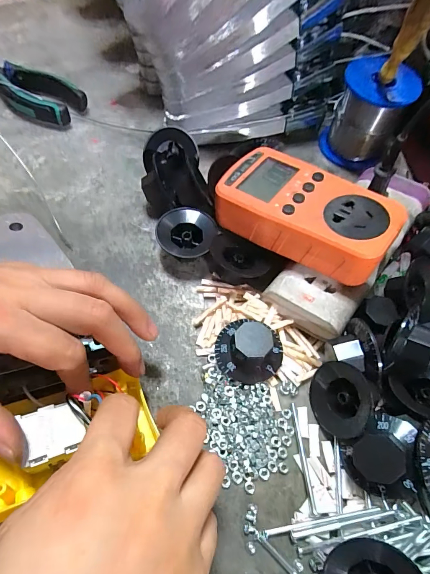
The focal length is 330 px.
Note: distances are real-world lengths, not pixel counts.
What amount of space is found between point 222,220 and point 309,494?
0.676ft

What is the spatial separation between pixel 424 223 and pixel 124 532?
0.982 feet

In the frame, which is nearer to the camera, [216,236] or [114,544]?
[114,544]

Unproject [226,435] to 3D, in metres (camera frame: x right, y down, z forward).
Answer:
(0.008, 0.100, 0.204)

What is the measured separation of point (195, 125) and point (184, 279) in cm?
16.2

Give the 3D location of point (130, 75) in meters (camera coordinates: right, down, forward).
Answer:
(-0.096, -0.227, 0.415)

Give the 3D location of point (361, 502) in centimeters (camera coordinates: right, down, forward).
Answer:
(9.3, 13.6, 18.7)

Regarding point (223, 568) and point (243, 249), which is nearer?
point (223, 568)

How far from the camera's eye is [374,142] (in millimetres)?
352

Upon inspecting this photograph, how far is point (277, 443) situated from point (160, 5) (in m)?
0.324

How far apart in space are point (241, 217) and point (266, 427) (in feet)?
0.499

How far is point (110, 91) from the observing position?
398 millimetres

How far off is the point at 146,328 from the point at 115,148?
0.229 meters

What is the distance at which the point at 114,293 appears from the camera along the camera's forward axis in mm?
188

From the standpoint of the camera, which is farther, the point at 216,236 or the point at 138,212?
the point at 138,212

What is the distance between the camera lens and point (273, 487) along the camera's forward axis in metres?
0.192

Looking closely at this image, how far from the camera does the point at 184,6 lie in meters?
0.281

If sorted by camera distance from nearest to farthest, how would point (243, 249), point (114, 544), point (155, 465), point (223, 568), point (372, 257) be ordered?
point (114, 544) < point (155, 465) < point (223, 568) < point (372, 257) < point (243, 249)

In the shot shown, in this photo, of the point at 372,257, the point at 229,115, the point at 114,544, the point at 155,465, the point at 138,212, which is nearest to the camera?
the point at 114,544

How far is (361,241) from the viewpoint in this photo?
0.224m

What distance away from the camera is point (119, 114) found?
0.382m

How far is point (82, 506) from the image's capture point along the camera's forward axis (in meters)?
0.099

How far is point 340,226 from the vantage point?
23.5 centimetres
